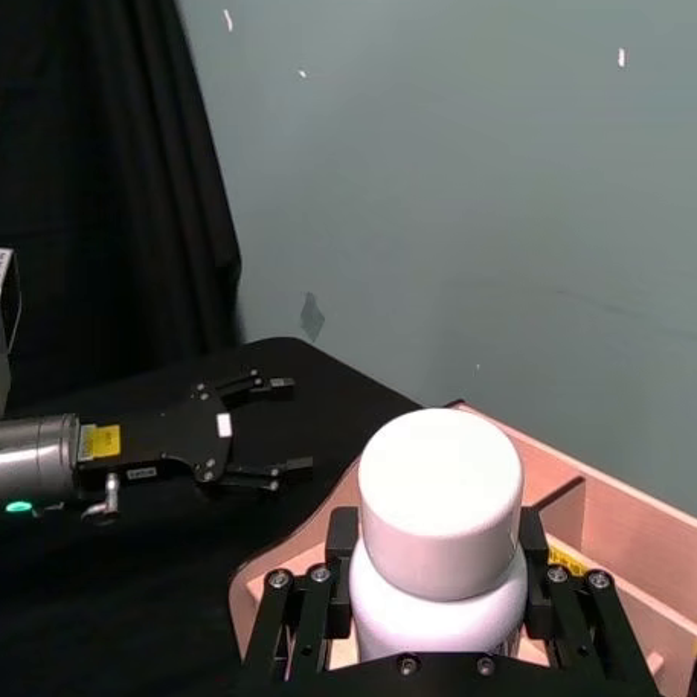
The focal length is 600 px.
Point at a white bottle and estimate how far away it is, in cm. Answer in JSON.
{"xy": [438, 562], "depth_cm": 11.2}
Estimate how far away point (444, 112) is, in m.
0.566
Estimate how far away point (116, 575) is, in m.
0.475
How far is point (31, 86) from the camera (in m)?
0.877
